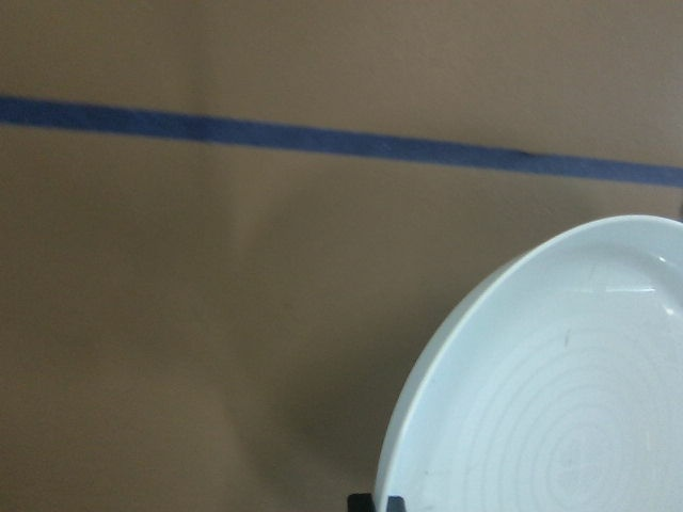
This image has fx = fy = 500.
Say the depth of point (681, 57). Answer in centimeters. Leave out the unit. 23.5
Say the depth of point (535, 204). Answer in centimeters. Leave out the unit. 22.1
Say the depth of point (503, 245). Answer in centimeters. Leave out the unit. 21.8
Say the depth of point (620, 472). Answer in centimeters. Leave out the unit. 19.8
